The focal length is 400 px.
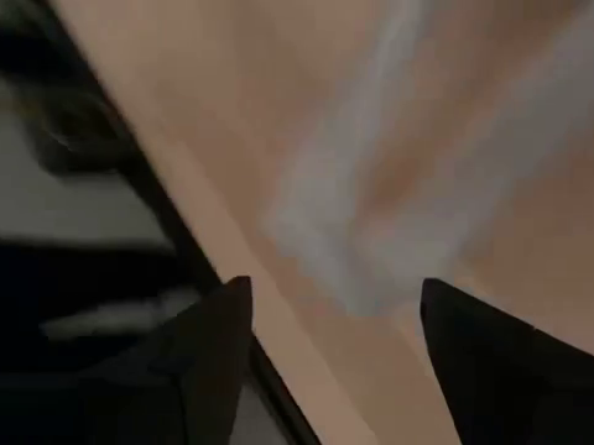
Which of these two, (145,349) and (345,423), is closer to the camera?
(145,349)

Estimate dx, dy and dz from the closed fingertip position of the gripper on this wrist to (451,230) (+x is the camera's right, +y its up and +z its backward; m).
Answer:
(0.052, 0.016, -0.056)

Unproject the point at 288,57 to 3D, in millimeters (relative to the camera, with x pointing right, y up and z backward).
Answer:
(-4, 83, -202)

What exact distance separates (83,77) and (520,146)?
0.30 meters

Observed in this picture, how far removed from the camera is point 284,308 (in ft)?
0.71

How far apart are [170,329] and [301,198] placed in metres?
0.14

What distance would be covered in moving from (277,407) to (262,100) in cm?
16.9

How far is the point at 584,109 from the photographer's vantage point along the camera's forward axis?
5.40 inches

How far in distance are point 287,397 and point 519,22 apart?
20.4cm

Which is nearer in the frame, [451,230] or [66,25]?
[451,230]

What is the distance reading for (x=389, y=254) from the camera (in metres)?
0.18

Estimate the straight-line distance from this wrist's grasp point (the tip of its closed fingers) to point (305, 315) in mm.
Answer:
105

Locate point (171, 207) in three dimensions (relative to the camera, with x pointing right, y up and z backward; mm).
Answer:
(-81, 10, -260)

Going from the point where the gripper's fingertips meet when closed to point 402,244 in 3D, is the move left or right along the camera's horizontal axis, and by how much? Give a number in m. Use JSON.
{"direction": "right", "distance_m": 0.036}

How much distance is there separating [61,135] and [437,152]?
0.672 feet

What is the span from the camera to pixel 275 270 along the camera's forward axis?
0.22m

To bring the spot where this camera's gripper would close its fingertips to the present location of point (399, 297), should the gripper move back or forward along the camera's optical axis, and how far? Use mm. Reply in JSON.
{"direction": "forward", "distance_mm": 72}

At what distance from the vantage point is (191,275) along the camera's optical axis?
0.25 m

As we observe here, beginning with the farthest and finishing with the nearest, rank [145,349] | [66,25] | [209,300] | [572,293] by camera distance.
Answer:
[66,25] > [572,293] > [209,300] > [145,349]

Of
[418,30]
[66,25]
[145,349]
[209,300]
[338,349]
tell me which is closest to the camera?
[145,349]

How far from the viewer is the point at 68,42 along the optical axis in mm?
313

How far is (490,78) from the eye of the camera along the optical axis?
0.500 feet

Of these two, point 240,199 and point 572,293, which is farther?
point 240,199

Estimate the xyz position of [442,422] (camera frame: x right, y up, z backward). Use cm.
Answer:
(6.4, -8.8, -17.4)

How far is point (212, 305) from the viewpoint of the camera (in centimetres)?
8.4

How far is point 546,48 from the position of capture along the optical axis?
14.2cm
